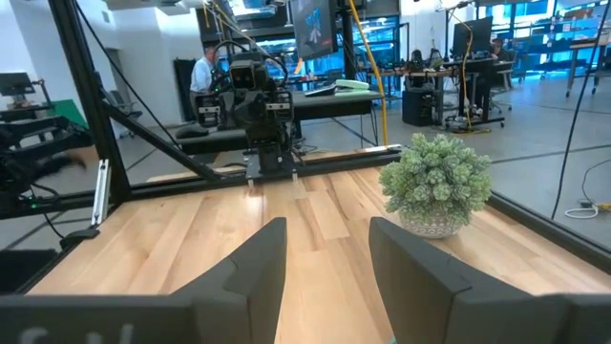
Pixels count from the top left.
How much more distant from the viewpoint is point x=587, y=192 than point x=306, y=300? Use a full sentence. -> With point x=306, y=300 set to zero depth, point x=587, y=192 sits at 1.92 meters.
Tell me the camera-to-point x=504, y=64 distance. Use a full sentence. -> Point x=504, y=64 has a depth from the camera of 4.03 meters.
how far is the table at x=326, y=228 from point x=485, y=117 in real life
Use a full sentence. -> The distance from point x=485, y=117 to the table at x=326, y=228 is 4.56 meters.
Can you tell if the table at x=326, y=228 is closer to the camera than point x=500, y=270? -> nope
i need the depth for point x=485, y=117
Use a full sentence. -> In camera coordinates, point x=485, y=117 has a depth of 4.24 meters.
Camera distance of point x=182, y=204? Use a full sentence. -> Point x=182, y=204 appears at a camera distance of 0.69 meters.
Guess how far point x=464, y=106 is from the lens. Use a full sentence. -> From the viewpoint of this photo, point x=464, y=106 is 4.27 meters away.
